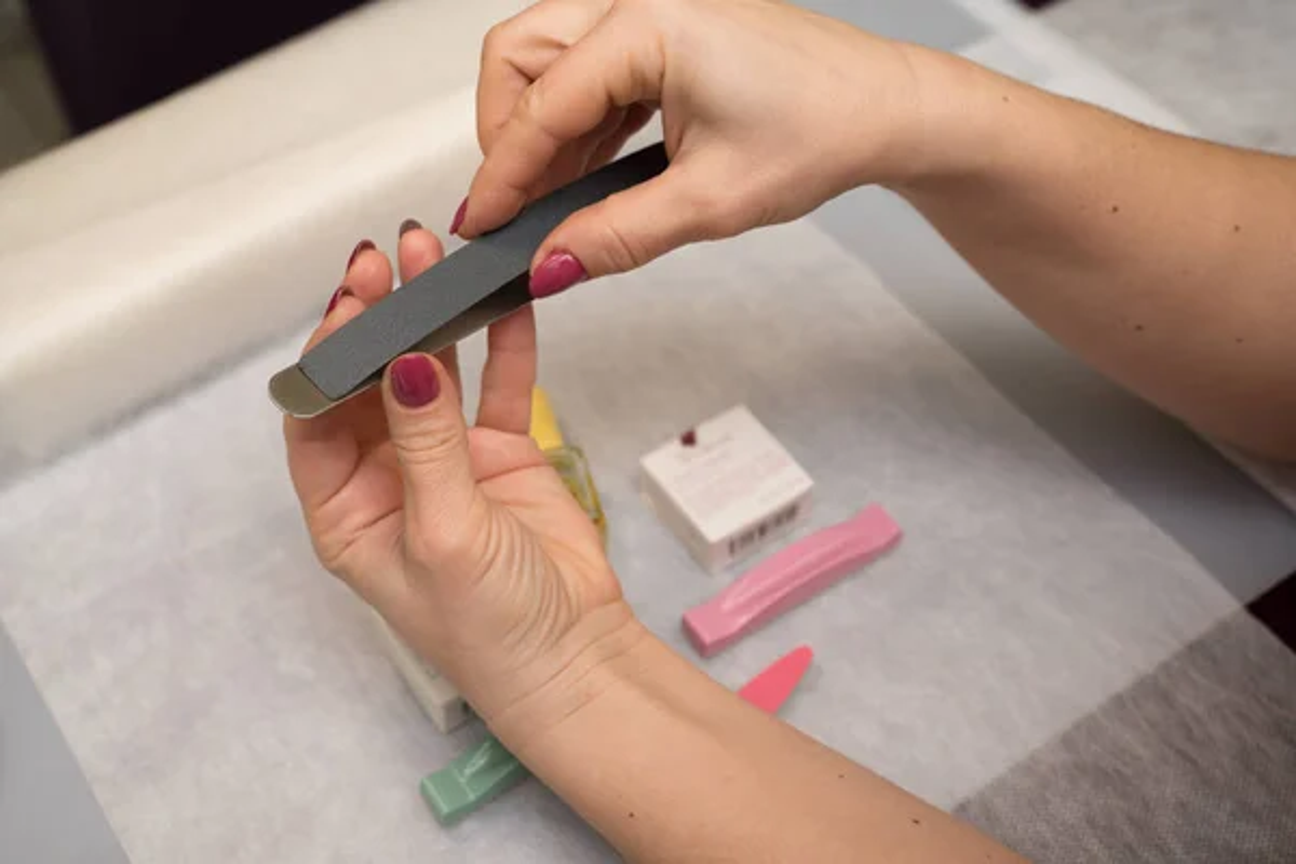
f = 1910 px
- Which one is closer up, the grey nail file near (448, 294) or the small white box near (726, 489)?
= grey nail file
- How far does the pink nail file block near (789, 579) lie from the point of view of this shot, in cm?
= 69.6
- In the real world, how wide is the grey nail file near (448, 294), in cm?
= 2.3
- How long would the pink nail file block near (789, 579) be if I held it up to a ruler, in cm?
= 8.5
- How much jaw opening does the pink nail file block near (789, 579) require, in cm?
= 2.0
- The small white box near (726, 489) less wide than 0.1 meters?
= Yep.
